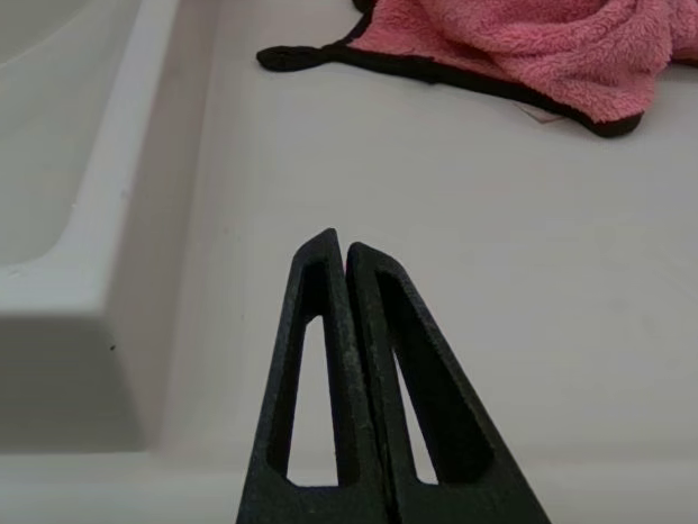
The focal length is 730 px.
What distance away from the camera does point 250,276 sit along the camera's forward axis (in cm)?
24.6

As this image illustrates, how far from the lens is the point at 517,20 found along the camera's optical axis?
0.32 m

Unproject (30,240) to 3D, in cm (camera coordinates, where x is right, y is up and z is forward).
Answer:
(-13.5, 0.9, 29.7)

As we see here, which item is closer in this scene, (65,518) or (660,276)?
(65,518)

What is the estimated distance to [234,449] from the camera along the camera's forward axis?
0.20 meters

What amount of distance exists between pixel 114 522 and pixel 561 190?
203 millimetres

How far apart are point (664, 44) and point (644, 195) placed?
72 millimetres

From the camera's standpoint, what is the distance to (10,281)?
160 millimetres

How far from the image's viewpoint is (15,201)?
0.32 m

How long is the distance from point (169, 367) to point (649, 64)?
0.24m

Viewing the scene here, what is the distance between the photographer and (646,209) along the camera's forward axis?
11.02 inches

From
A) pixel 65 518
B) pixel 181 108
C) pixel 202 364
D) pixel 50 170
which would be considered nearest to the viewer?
pixel 65 518

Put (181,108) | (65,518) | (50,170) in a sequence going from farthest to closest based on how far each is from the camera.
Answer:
(50,170)
(181,108)
(65,518)

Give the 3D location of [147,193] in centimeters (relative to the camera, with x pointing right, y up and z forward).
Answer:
(-5.9, 1.9, 20.7)

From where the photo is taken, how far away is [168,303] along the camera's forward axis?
21.9 centimetres

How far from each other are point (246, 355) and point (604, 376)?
0.355ft

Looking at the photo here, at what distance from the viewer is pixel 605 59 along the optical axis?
30.3 centimetres

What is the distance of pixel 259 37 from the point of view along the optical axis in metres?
0.37

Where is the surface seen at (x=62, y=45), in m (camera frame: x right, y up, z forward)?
(-0.162, 0.121, 0.399)

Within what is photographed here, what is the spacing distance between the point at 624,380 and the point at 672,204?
0.308 ft

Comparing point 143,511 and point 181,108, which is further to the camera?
point 181,108

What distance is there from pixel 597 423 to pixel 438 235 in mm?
89

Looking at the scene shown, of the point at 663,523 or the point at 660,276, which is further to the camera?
the point at 660,276
